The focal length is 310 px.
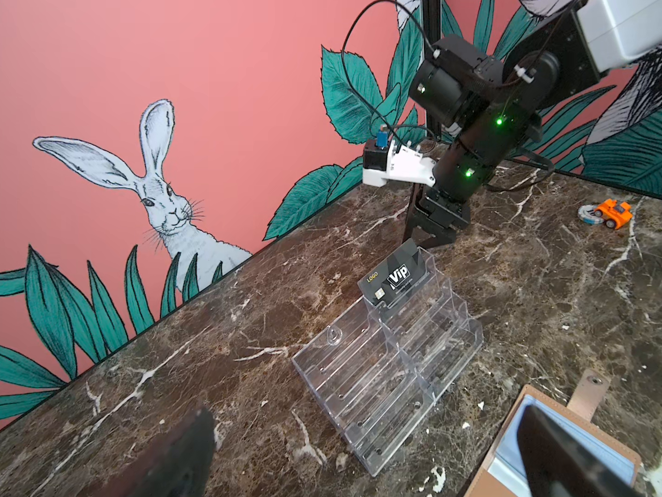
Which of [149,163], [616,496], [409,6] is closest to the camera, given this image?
[616,496]

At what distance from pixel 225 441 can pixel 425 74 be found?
0.447m

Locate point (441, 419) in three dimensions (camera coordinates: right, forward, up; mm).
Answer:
(124, 331, -176)

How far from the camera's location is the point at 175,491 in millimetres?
86

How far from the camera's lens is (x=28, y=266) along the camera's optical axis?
463 mm

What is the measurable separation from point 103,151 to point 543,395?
2.052ft

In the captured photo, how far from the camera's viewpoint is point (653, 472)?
0.251m

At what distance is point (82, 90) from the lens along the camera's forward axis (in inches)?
16.99

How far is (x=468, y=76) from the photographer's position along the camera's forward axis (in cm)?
29.2

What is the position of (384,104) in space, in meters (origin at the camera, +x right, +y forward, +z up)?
(0.134, 0.740, 0.325)

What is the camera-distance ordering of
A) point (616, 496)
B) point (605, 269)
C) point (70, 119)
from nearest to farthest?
point (616, 496), point (605, 269), point (70, 119)

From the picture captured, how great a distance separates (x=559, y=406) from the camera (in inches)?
11.90

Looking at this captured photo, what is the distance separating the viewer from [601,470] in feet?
0.201

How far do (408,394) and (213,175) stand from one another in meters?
0.453

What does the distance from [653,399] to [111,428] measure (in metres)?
0.638

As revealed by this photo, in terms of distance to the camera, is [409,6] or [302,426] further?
[409,6]

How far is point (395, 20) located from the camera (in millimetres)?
676

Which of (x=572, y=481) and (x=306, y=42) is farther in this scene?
(x=306, y=42)

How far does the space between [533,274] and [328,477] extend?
14.43 inches

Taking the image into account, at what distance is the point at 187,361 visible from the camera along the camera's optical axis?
0.485 meters

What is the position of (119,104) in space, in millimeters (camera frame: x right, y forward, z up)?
(-286, 458, 185)

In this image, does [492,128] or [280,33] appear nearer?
[492,128]

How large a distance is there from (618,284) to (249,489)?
0.514 metres
